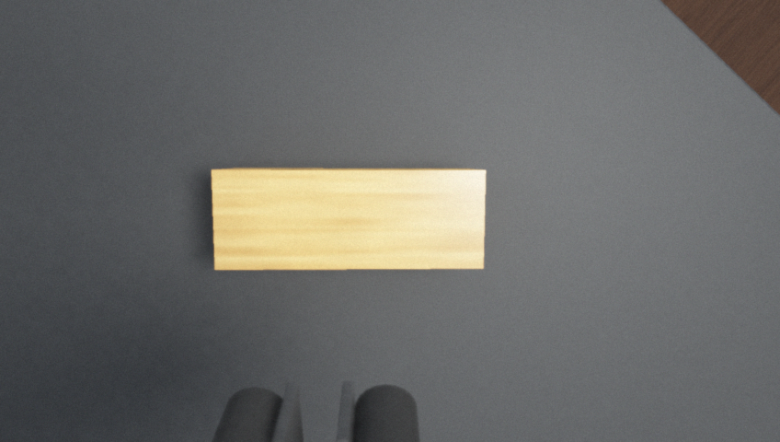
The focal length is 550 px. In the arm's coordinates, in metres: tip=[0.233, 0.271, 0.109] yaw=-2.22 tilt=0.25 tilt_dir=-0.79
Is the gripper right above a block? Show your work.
Block: at (348, 218)
Where the gripper would land: (349, 269)
Gap right in the picture ≈ 0.002 m
Gap up in the picture ≈ 0.028 m
Picture right, in the arm's axes = (cos(yaw), sin(yaw)) = (cos(-2.22), sin(-2.22)) = (-0.605, -0.797)
Picture up, in the arm's axes = (-sin(yaw), cos(yaw)) = (0.797, -0.605)
Move = gap right × picture right + gap up × picture up = 0.002 × (-0.605, -0.797) + 0.028 × (0.797, -0.605) = (0.021, -0.019) m
Goal = tip + move = (0.233, 0.271) + (0.021, -0.019) = (0.254, 0.252) m
Distance to move = √(0.021² + (-0.019)²) = 0.028 m
Lined up (within 0.02 m)? 0.028 ≥ 0.02, so no
